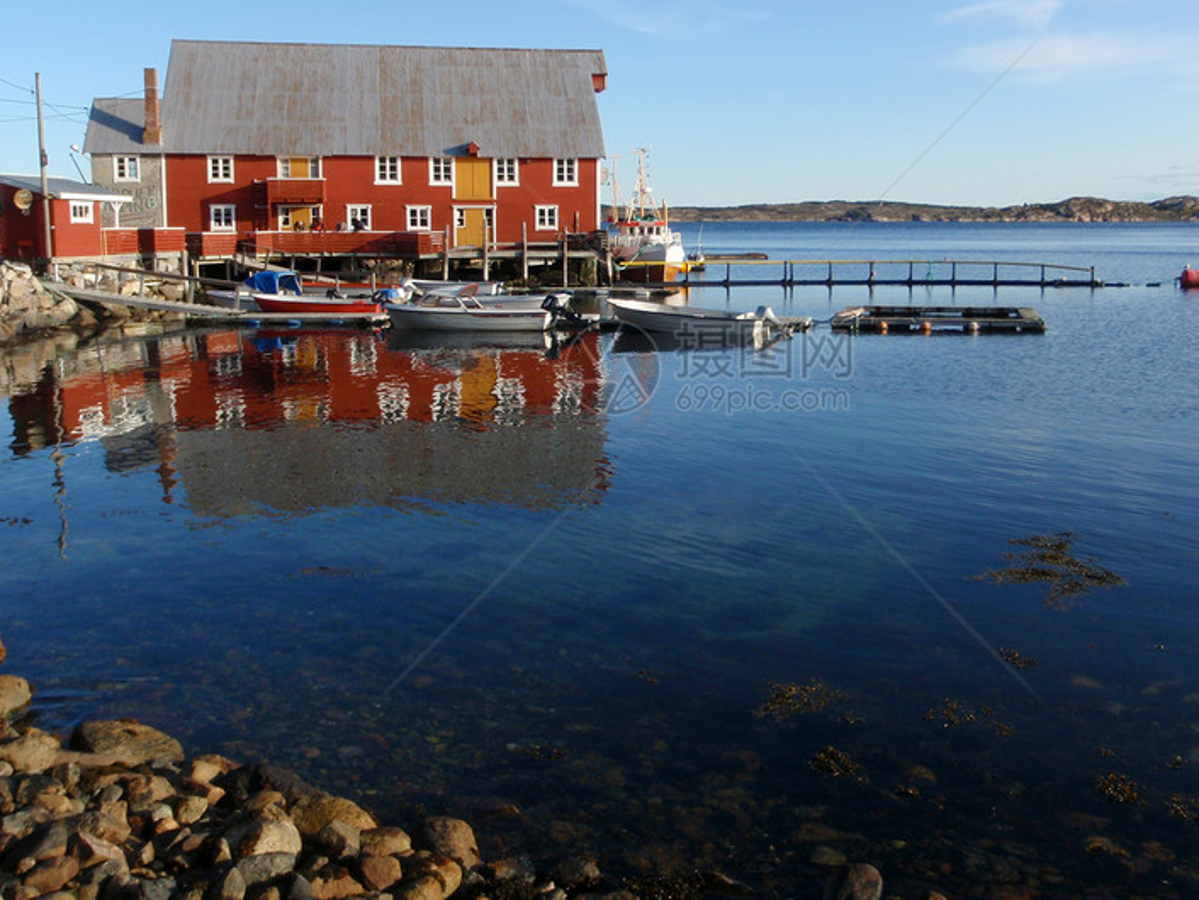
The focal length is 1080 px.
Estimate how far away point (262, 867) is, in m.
6.863
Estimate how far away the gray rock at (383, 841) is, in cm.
750.2
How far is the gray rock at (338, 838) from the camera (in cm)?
731.2
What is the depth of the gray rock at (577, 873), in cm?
750.0
